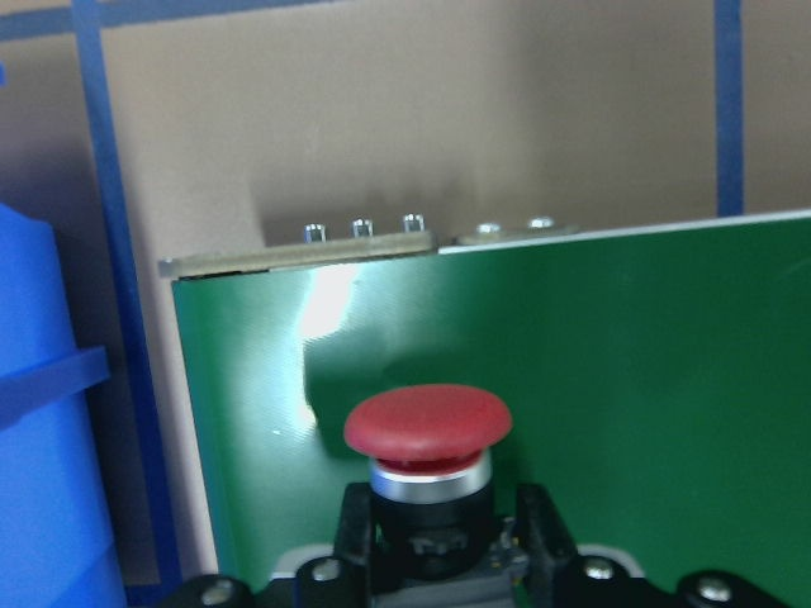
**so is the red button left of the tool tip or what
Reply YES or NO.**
YES

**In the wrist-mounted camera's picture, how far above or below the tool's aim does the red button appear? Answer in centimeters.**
up: 3.1 cm

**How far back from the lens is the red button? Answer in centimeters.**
14.1 cm

